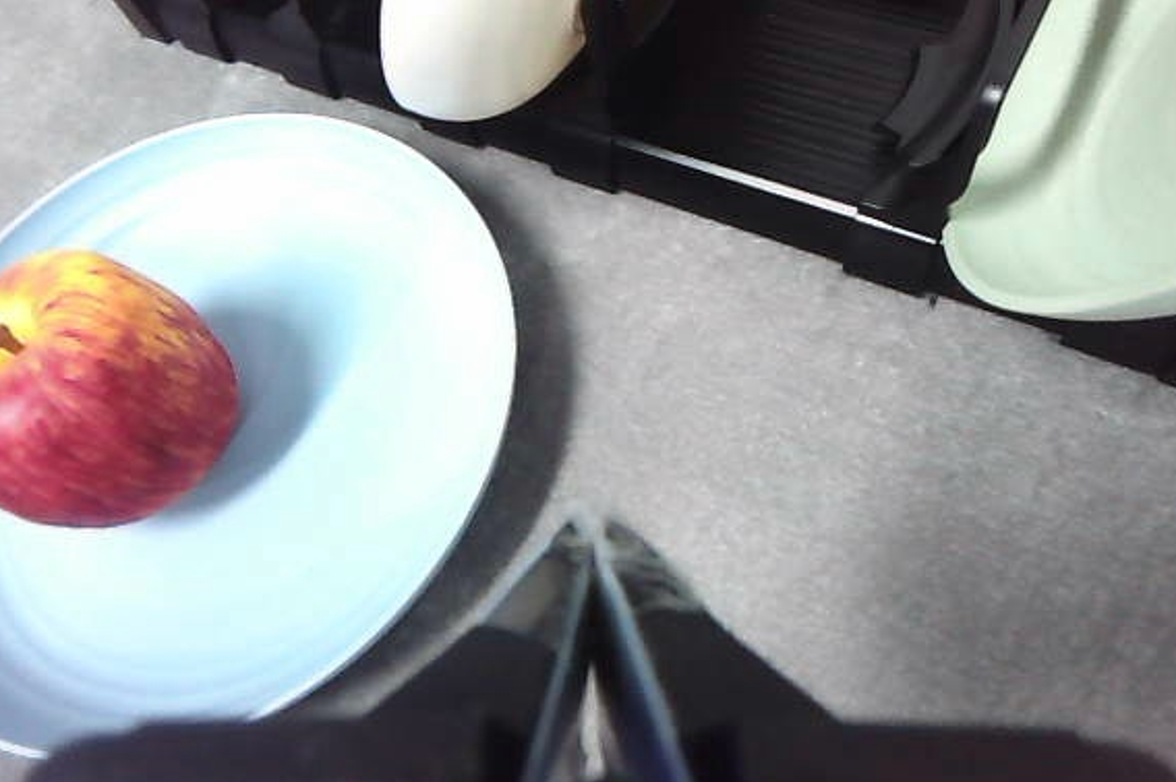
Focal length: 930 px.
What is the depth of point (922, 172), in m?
0.244
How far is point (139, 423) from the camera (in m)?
0.231
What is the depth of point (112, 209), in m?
0.315
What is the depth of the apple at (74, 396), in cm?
22.8
